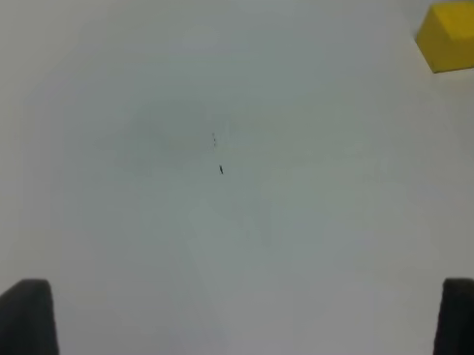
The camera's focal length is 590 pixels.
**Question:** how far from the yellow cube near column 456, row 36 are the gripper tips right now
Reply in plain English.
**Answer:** The yellow cube near column 456, row 36 is 37.7 cm away.

